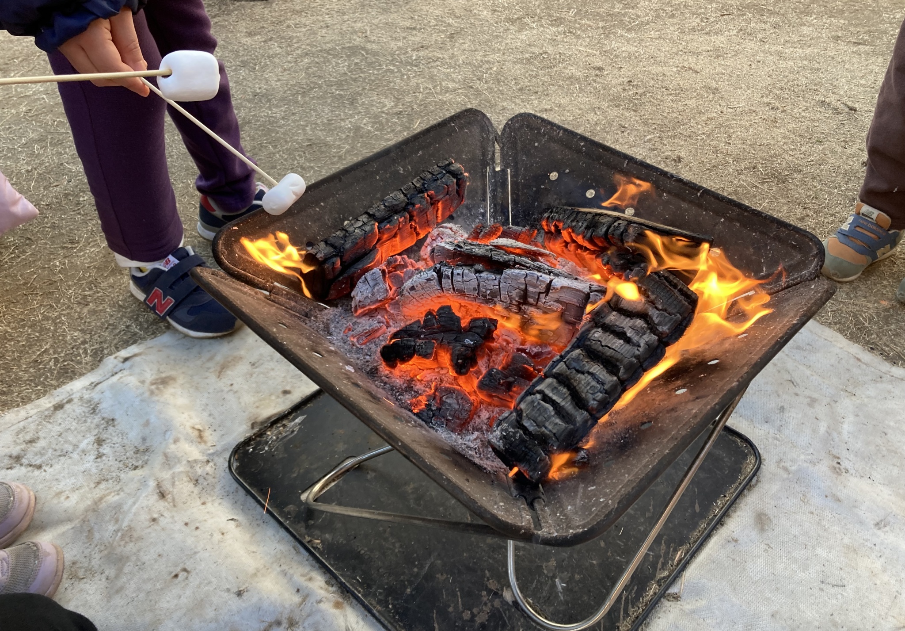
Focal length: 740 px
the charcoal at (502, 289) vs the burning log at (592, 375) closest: The burning log
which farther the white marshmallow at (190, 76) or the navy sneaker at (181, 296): The navy sneaker
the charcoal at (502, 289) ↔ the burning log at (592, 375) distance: 0.144 metres
